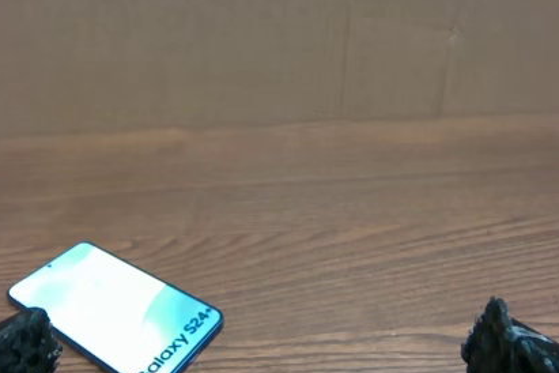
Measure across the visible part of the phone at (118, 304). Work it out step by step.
Real size: about 7.1 cm
Edges: (83, 351), (144, 271)
Apparent size = sqrt((144 - 83)^2 + (351 - 271)^2) = 101 px
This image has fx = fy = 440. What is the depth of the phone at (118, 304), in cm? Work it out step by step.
Distance from the camera = focal length * real size / apparent size = 440 * 7.1 / 101 = 30.9 cm
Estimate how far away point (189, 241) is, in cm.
39.2
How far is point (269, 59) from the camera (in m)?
0.581
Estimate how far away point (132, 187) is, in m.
0.475
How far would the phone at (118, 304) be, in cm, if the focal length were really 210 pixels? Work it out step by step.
Distance from the camera = focal length * real size / apparent size = 210 * 7.1 / 101 = 14.8 cm
